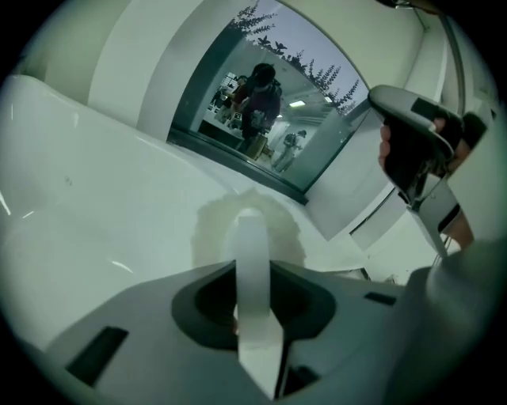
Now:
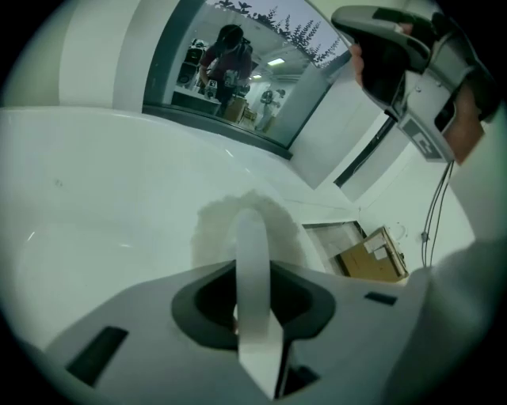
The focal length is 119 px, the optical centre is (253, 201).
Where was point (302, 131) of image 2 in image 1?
[320, 177]
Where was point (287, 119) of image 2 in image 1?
[306, 163]
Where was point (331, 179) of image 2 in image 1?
[345, 231]
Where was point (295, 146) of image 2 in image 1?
[311, 192]
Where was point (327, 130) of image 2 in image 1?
[346, 180]
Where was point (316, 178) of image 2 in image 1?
[330, 229]
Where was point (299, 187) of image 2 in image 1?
[312, 239]
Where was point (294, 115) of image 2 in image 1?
[313, 160]
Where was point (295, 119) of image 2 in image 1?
[314, 164]
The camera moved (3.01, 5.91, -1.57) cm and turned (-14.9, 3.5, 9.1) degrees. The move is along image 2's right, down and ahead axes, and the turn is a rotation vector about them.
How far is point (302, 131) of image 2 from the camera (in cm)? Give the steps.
Same point in image 1: (320, 177)
Lens distortion: too large to triangulate
Estimated depth ≈ 66.2 cm
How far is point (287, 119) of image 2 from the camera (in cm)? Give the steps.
Same point in image 1: (306, 163)
Lens distortion: too large to triangulate
Estimated depth ≈ 73.5 cm
